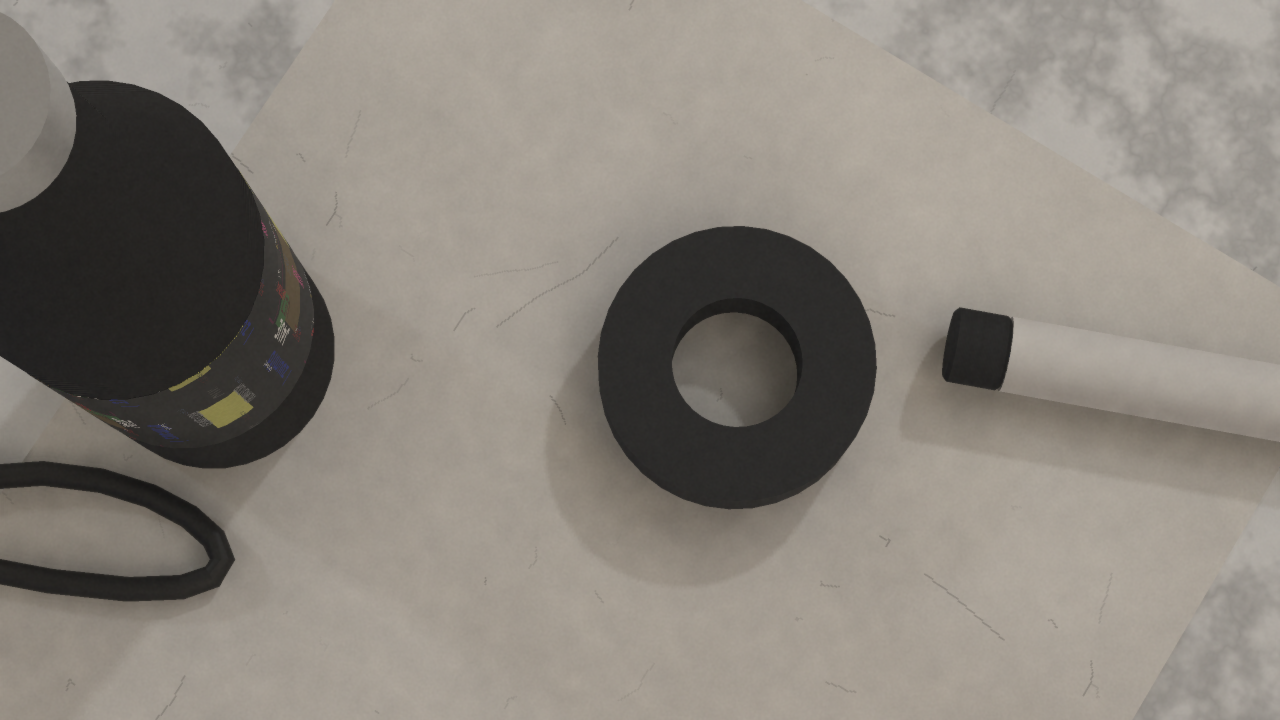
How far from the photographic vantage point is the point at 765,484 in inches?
22.19

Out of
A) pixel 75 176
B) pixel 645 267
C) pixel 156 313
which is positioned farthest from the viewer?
pixel 645 267

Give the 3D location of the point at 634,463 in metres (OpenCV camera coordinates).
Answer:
(-0.001, 0.026, 0.580)

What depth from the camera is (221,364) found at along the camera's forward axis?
477 mm

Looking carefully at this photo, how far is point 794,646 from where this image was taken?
576 millimetres

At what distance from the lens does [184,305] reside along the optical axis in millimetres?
440

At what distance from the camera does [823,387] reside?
0.57 m

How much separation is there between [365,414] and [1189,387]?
0.20 m

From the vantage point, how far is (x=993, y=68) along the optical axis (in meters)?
0.60

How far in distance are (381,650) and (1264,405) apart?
0.738ft

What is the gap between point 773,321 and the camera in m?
0.58

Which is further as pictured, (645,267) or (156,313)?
(645,267)

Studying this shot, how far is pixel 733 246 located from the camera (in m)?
0.57

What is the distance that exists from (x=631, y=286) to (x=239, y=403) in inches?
4.22

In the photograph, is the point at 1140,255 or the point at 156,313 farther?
the point at 1140,255

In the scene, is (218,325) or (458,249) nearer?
(218,325)

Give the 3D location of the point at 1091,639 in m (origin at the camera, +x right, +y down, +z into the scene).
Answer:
(0.112, 0.069, 0.576)

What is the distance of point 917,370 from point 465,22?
0.15 m

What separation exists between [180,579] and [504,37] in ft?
0.53

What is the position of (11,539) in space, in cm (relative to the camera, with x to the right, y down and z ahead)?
(-15.7, 4.5, 58.0)

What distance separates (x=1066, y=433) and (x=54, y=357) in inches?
10.35

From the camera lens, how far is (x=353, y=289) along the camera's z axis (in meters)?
0.59

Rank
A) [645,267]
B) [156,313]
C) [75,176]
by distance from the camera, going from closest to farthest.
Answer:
[75,176], [156,313], [645,267]
